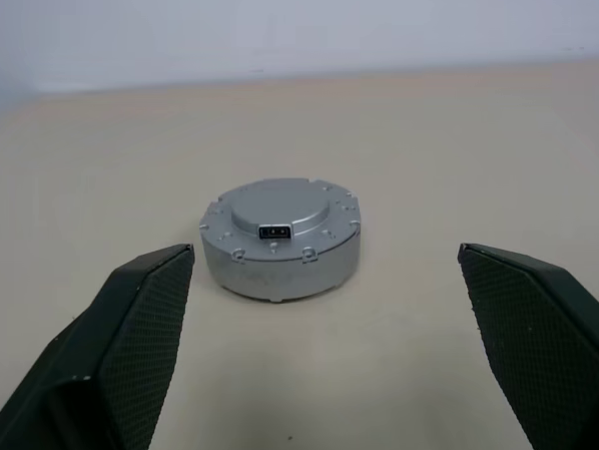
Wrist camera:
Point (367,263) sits 23.0 cm from the camera.
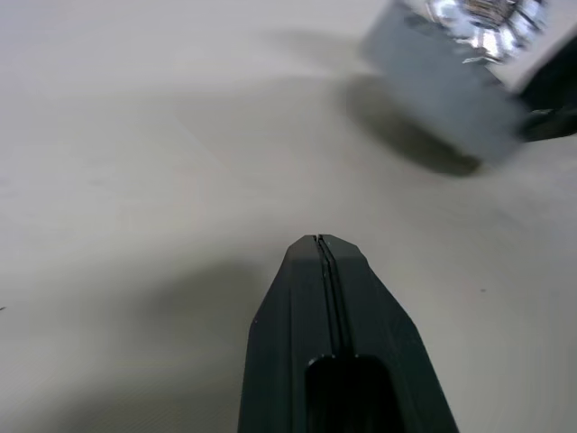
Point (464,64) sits 14.5 cm from the camera.
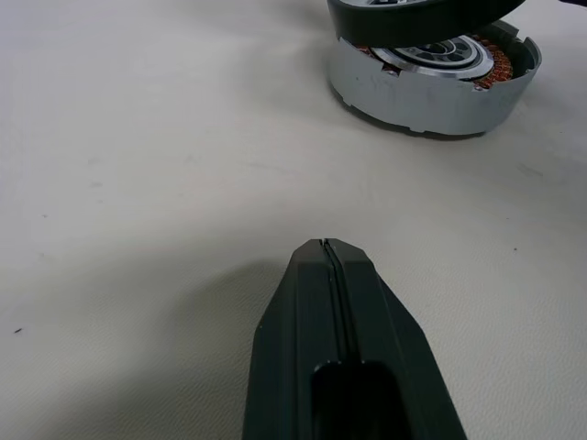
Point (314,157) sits 14.6 cm from the camera.
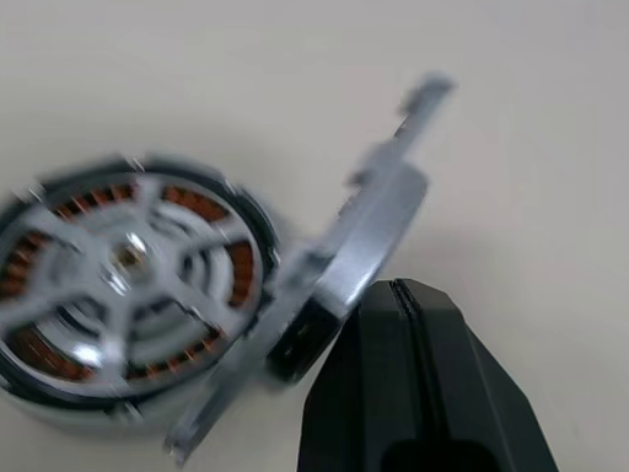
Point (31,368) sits 13.7 cm from the camera.
